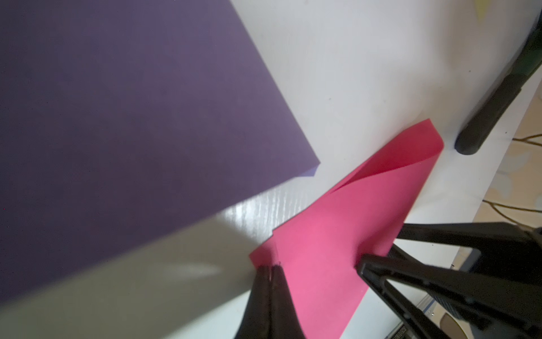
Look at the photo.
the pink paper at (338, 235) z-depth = 0.118 meters
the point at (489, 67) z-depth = 0.180 meters
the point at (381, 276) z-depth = 0.120 meters
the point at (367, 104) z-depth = 0.097 meters
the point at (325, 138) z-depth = 0.091 meters
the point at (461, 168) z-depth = 0.239 meters
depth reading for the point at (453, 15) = 0.113 meters
